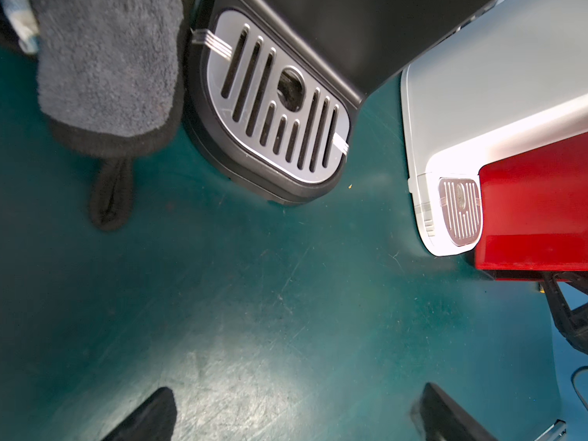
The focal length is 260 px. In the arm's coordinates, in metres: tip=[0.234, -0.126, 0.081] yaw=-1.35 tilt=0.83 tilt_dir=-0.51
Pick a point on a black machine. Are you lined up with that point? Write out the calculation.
Black machine: pixel (292, 53)
Spot straight below the gripper: (229, 333)
Error right in the image ≈ 0.030 m
Error up in the image ≈ 0.162 m
Image right, in the arm's axes = (cos(yaw), sin(yaw)) = (cos(-1.35), sin(-1.35)) = (0.219, -0.976)
Image up, in the arm's axes = (-sin(yaw), cos(yaw)) = (0.976, 0.219)
Move = error right × image right + error up × image up = 0.030 × (0.219, -0.976) + 0.162 × (0.976, 0.219) = (0.165, 0.006) m
Target = tip + move = (0.234, -0.126) + (0.165, 0.006) = (0.399, -0.120) m
Length of the move = √(0.165² + 0.006²) = 0.165 m
Lined up (within 0.02 m)? 0.165 ≥ 0.02, so no
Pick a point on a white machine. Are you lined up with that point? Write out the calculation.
White machine: pixel (562, 64)
Spot straight below the gripper: (229, 333)
Error right in the image ≈ 0.185 m
Error up in the image ≈ 0.161 m
Image right, in the arm's axes = (cos(yaw), sin(yaw)) = (cos(-1.35), sin(-1.35)) = (0.219, -0.976)
Image up, in the arm's axes = (-sin(yaw), cos(yaw)) = (0.976, 0.219)
Move = error right × image right + error up × image up = 0.185 × (0.219, -0.976) + 0.161 × (0.976, 0.219) = (0.198, -0.145) m
Target = tip + move = (0.234, -0.126) + (0.198, -0.145) = (0.432, -0.271) m
Length of the move = √(0.198² + (-0.145)²) = 0.245 m
Lined up (within 0.02 m)? 0.245 ≥ 0.02, so no
